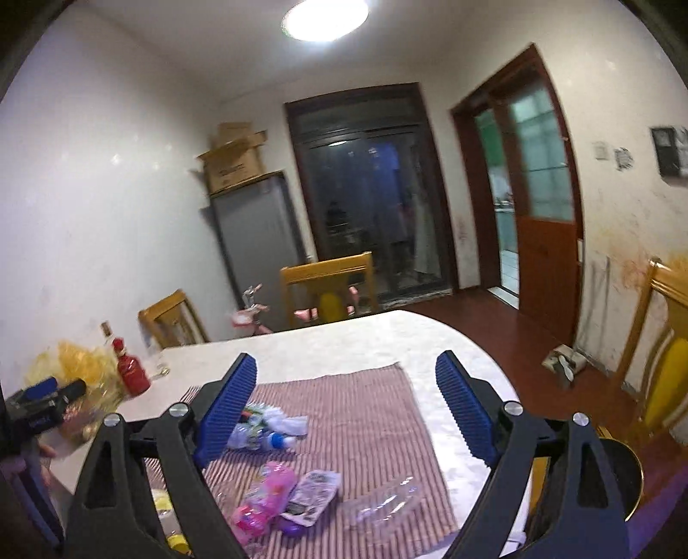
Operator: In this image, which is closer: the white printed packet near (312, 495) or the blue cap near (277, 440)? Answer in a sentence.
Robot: Between the blue cap near (277, 440) and the white printed packet near (312, 495), the nearer to the camera turns out to be the white printed packet.
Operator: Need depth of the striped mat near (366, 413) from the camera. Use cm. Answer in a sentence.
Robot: The distance between the lens and the striped mat near (366, 413) is 45.5cm.
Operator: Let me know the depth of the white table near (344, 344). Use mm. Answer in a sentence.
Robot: The distance between the lens and the white table near (344, 344) is 744mm.
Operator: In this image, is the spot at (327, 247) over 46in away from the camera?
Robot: Yes.
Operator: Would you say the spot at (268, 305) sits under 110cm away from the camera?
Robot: No.
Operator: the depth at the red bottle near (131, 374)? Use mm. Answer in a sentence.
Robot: Measured from the camera, the red bottle near (131, 374) is 597mm away.
